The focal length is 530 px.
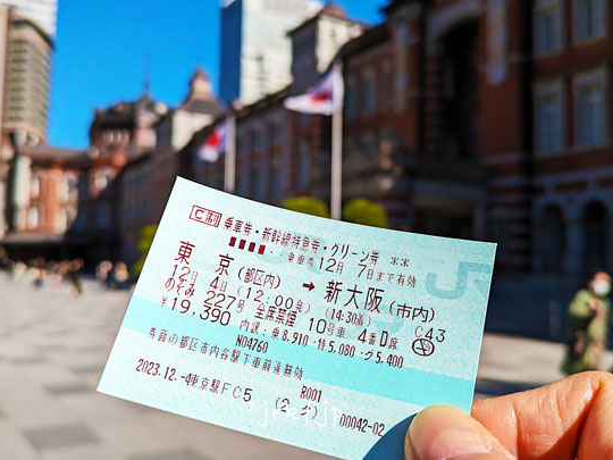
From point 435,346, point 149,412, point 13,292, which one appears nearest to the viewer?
point 435,346

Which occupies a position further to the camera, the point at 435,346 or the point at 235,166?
the point at 235,166

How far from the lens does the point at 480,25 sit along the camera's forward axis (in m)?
22.8

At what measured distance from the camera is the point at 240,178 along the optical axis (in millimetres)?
40034

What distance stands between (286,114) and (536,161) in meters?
17.5

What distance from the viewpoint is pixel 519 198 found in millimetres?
20947

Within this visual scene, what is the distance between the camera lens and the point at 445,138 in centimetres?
2585

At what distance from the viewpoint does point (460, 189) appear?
21.1m

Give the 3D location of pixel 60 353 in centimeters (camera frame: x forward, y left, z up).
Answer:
(1011, 472, -237)

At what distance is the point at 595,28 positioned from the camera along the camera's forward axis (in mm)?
19789

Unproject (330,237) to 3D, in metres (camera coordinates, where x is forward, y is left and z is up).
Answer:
(1.54, -0.07, -0.02)

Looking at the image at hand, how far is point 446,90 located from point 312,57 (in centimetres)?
987

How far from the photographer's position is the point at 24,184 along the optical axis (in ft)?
242

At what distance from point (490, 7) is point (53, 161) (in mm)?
66659

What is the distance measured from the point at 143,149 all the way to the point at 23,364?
2603 inches

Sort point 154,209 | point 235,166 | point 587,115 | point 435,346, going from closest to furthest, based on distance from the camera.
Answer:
point 435,346 → point 587,115 → point 235,166 → point 154,209

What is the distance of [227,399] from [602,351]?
25.1 ft

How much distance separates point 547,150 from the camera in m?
21.4

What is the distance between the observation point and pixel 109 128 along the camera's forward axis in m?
76.3

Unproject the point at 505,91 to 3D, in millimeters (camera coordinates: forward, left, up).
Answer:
(21771, -8085, 5628)

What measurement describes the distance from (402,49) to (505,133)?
23.4ft

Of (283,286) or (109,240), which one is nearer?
(283,286)

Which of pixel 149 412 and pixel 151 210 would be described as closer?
pixel 149 412
